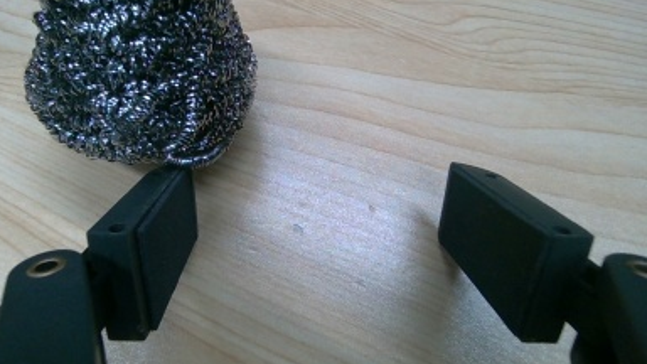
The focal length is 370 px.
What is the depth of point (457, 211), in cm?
8.7
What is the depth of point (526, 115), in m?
0.131
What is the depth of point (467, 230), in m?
0.083
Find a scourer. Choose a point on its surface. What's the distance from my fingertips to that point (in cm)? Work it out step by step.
Where the fingertips would meet: at (318, 194), depth: about 11.2 cm
Scourer: at (139, 76), depth: about 7.8 cm
Forward = object depth - fingertip depth = 7.8 - 11.2 = -3.4 cm
Right of the fingertips: about -4.1 cm
Down from the fingertips: about -2.7 cm
Straight-line distance = sqrt(forward^2 + right^2 + down^2) = sqrt((-3.4)^2 + (-4.1)^2 + (-2.7)^2) = 6.0 cm
